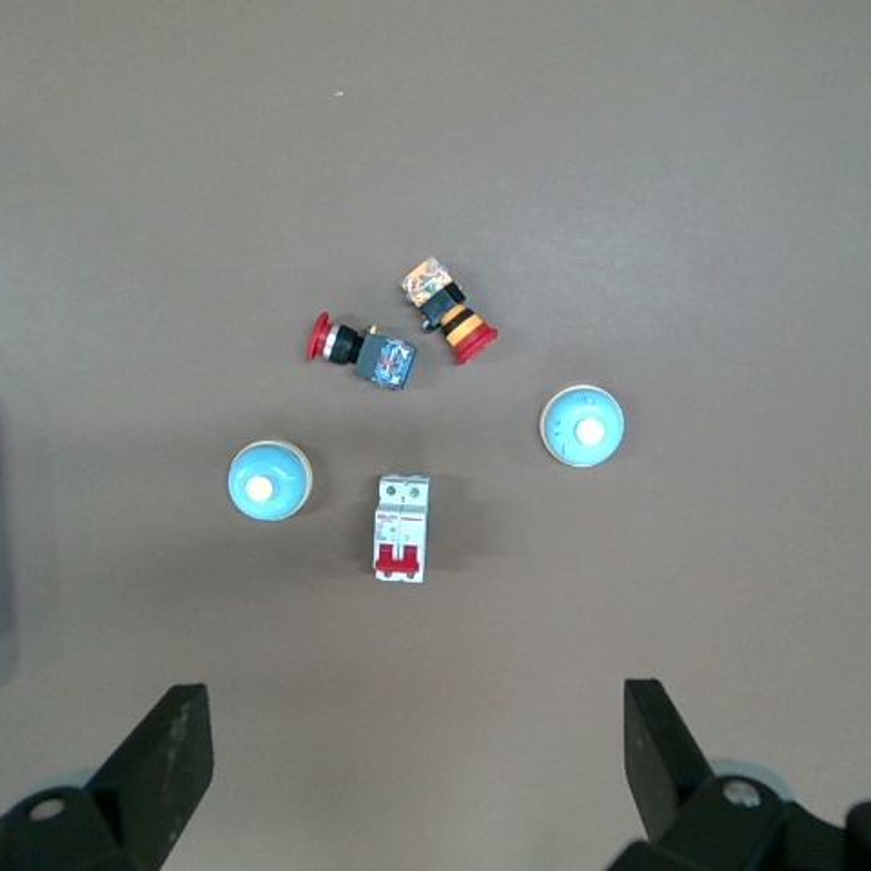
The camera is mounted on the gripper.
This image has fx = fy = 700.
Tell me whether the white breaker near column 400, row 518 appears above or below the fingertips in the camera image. above
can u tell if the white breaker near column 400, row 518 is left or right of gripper left
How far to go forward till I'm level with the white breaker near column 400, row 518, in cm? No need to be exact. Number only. 34
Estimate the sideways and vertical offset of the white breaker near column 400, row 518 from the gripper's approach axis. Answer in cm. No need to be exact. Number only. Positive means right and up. -3, -4
